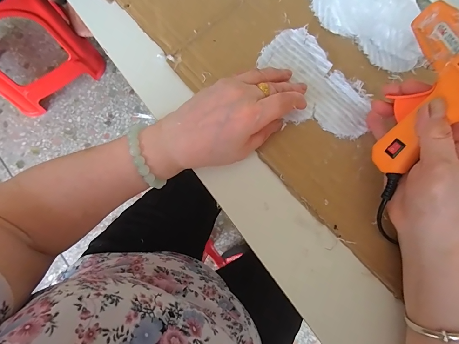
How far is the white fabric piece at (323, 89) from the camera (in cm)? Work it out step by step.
Edge pixels: (267, 44), (357, 137)
Actual size: about 14.2 cm
Size in pixels = sqrt((357 - 267)^2 + (137 - 44)^2) = 129 px
Focal length: about 280 px
Distance from the camera = focal length * actual size / size in pixels = 280 * 14.2 / 129 = 30.8 cm
